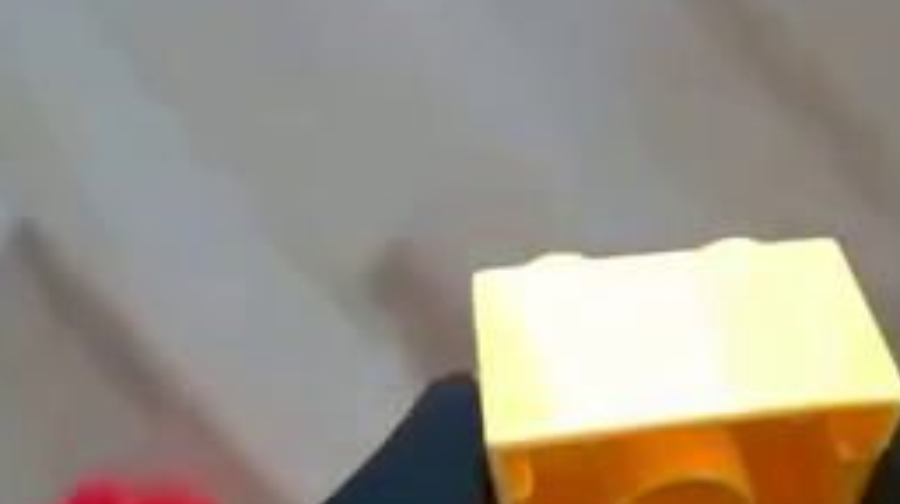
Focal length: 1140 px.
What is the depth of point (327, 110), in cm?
20.9
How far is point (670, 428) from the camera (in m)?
0.087
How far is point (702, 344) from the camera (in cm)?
9.1
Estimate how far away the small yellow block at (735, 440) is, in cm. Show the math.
True size ≈ 3.1 cm
Opposite edges: (491, 464), (896, 425)
Size in pixels = √((896 - 491)² + (464 - 425)²) = 407 px
Depth = focal length × true size / size in pixels = 1140 × 3.1 / 407 = 8.7 cm
